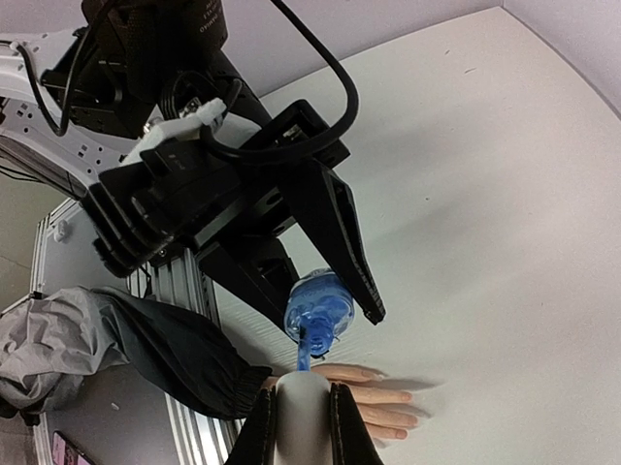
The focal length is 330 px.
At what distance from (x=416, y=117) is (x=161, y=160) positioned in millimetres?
472

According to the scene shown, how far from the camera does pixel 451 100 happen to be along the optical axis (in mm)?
461

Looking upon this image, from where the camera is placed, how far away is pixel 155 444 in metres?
0.405

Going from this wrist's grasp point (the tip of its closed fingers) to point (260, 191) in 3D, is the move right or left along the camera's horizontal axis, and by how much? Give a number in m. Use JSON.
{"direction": "left", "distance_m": 0.018}

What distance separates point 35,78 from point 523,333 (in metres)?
0.529

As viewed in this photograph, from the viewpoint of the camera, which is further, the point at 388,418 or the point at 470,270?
the point at 470,270

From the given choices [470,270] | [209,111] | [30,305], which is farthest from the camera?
[30,305]

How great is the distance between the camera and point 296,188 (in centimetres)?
14.3

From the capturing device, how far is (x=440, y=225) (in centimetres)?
40.0

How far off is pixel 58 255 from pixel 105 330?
1.309 ft

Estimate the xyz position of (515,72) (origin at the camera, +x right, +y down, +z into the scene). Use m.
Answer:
(0.357, -0.271, 0.438)

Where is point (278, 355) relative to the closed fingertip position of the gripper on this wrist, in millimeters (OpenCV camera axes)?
(-31, 106, 318)

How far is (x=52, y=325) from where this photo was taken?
0.466 m

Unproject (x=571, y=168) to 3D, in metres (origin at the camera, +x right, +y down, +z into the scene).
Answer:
(0.373, -0.091, 0.354)

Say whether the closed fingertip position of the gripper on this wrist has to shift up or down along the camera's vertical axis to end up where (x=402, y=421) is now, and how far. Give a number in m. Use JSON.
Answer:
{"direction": "down", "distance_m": 0.147}

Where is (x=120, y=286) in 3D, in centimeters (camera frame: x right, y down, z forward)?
(-33.8, 9.8, 54.9)

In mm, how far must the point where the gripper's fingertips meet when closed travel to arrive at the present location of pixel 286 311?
58

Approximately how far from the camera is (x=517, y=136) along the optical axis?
40.1 cm

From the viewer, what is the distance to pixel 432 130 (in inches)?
17.87

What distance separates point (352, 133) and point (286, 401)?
1.549 ft

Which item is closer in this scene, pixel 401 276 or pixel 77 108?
pixel 77 108

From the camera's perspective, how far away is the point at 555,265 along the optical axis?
325 millimetres

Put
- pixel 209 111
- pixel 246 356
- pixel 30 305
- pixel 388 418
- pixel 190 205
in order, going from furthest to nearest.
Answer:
pixel 30 305 → pixel 246 356 → pixel 388 418 → pixel 209 111 → pixel 190 205

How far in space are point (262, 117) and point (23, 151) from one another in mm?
662

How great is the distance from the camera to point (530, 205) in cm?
36.2

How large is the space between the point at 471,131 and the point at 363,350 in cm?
34.1

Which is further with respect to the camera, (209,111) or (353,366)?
(353,366)
